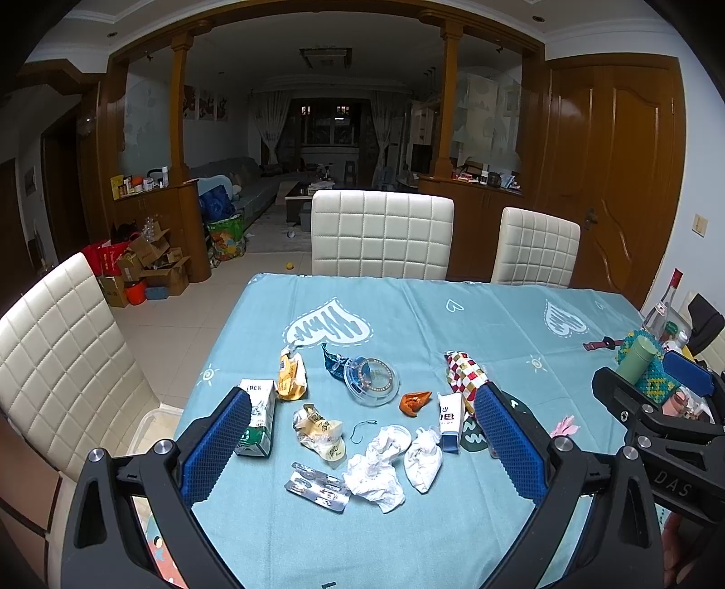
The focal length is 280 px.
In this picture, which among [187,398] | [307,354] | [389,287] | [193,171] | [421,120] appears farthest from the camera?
[421,120]

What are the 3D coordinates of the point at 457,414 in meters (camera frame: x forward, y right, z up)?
(0.340, 0.128, -0.143)

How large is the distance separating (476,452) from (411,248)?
23.02 inches

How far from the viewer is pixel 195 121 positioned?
2721 mm

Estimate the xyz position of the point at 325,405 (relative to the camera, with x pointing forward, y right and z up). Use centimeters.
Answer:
(38.6, -5.5, -14.2)

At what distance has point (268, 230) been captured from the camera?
128.86 inches

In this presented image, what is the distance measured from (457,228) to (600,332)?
1634 millimetres

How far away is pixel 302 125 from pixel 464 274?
16.101 feet

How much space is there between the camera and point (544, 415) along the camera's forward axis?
370 mm

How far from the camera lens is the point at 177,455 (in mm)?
63

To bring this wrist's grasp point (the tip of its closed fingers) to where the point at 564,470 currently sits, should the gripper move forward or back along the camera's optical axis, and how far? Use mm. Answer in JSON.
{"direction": "back", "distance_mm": 78}

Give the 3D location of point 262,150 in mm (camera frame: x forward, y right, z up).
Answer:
(4989, -2148, 3365)

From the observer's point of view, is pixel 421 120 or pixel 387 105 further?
pixel 387 105

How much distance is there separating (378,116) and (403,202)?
5498 millimetres

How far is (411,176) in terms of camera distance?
11.593 ft

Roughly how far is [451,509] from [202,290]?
7.635 ft

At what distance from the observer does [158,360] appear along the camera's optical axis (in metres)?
1.367

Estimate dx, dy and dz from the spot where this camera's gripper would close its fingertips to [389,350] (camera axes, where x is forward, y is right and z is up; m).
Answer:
(0.362, 0.047, -0.041)

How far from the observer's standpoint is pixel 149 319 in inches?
65.92

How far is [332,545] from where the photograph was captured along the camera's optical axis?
8.63 inches

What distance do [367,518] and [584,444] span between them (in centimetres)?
36.6

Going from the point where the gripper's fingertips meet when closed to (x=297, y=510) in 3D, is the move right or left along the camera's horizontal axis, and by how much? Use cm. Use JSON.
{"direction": "left", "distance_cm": 7.6}

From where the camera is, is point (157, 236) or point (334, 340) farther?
point (157, 236)

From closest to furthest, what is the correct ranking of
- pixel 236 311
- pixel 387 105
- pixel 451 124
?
pixel 236 311 → pixel 451 124 → pixel 387 105

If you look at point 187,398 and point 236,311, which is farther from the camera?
point 187,398

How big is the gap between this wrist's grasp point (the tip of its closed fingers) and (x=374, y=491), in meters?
0.216

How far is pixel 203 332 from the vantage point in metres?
1.627
